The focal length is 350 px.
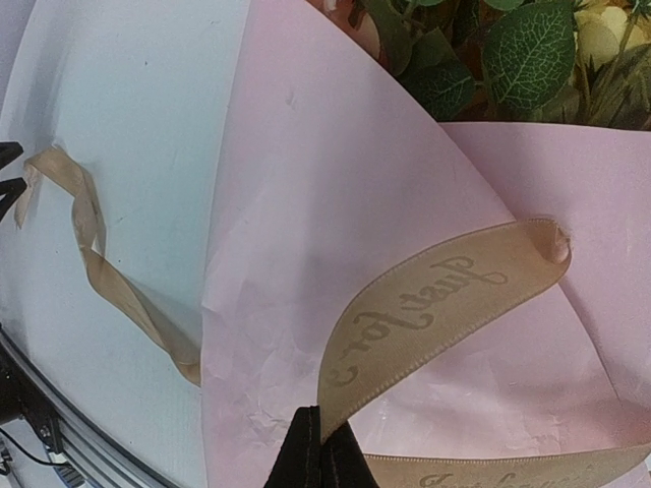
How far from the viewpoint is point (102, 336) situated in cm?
24.7

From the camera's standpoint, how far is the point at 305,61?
11.8 centimetres

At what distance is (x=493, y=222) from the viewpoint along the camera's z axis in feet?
0.346

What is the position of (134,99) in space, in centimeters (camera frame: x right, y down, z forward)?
(-13.6, -10.8, 22.0)

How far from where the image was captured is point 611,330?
0.309 feet

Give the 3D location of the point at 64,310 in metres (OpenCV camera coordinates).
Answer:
(-0.239, 0.062, 0.268)

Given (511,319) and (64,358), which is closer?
(511,319)

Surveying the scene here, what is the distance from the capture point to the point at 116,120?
228 mm

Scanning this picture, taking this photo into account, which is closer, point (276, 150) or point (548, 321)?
point (548, 321)

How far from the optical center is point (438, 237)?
0.113 metres

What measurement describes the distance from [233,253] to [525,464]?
0.157 metres

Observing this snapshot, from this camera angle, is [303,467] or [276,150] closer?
[303,467]

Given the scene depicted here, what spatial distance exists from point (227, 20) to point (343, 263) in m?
0.177

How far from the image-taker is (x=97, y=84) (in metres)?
0.238

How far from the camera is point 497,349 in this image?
0.370 feet

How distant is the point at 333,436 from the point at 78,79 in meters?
0.349

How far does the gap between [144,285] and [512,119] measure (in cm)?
23.3

